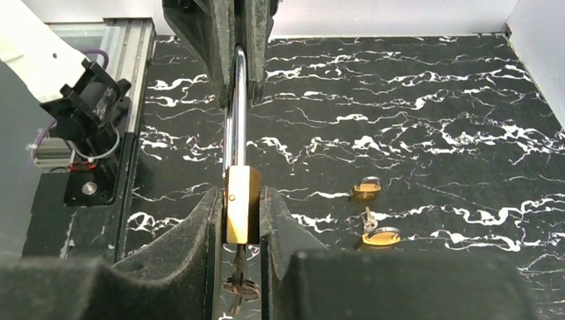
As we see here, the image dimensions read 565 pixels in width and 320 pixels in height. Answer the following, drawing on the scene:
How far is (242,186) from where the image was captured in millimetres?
131

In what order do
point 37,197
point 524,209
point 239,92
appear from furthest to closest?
point 524,209 → point 37,197 → point 239,92

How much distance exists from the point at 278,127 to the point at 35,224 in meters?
0.374

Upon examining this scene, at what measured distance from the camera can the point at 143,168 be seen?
0.556 m

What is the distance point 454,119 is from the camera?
0.651m

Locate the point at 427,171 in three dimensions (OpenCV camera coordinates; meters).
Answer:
(0.220, 0.017, 0.590)

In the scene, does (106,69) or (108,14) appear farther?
(108,14)

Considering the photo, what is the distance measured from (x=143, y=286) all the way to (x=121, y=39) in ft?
2.517

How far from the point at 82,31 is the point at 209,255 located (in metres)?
0.784

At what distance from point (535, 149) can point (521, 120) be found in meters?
0.060

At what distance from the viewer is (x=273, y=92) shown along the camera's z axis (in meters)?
0.656

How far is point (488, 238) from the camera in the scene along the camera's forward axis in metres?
0.537

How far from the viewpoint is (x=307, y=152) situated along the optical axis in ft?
1.945

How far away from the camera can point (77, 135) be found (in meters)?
0.472

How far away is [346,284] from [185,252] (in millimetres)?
56

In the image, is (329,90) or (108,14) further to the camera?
(108,14)

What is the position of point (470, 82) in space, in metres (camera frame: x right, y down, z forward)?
(0.341, -0.141, 0.704)

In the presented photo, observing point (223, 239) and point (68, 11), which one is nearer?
point (223, 239)

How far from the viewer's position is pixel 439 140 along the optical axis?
0.625 m

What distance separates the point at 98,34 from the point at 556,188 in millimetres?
832

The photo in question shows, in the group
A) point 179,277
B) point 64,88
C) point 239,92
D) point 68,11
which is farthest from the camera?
point 68,11

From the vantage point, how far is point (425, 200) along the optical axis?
0.562 metres

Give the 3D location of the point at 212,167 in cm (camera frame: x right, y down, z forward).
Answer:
(-10.5, 1.1, 56.4)
